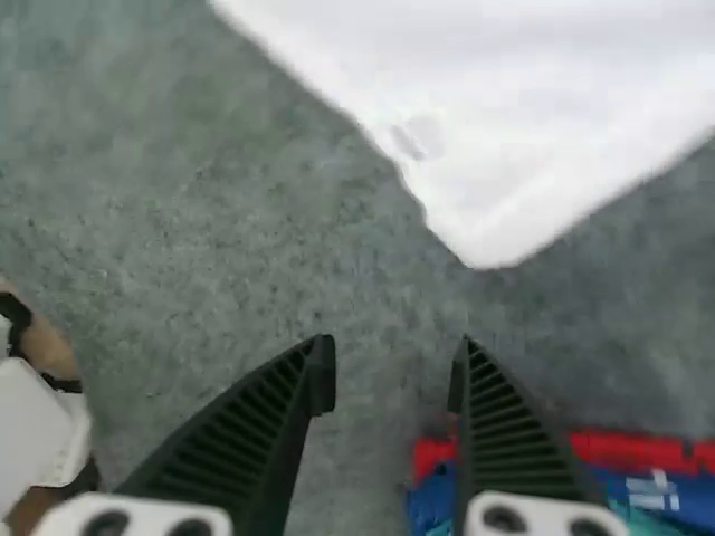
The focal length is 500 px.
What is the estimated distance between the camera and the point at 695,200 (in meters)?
0.165

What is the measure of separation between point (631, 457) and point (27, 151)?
26.0cm

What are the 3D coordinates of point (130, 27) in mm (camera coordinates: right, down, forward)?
(-76, -77, 161)

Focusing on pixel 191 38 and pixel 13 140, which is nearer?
pixel 191 38

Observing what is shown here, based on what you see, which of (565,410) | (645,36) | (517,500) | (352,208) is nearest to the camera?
(517,500)

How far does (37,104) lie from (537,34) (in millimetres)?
167

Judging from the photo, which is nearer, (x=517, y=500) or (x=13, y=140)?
(x=517, y=500)

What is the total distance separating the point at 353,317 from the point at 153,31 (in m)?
0.120

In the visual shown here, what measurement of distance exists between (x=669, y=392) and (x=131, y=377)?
225 mm

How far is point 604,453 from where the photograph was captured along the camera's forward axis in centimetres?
20.6

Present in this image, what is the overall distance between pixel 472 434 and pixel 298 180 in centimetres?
11.3

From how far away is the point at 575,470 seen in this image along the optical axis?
84 mm

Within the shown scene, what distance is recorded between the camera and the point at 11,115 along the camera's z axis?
17.8 centimetres

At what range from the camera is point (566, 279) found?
0.182 metres

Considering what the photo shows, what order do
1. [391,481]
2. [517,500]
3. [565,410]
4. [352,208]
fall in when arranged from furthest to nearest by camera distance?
[391,481], [565,410], [352,208], [517,500]

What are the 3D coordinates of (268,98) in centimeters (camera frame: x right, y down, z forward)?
(-3.3, -5.6, 16.6)

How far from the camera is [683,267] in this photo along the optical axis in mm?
176

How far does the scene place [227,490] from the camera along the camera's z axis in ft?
0.269

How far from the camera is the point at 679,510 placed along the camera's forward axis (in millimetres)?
187

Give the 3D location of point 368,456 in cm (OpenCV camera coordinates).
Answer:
(0.0, 8.8, 23.7)

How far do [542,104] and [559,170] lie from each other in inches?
0.87

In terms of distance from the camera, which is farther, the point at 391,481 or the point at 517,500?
the point at 391,481

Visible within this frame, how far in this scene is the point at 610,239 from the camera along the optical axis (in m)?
0.174
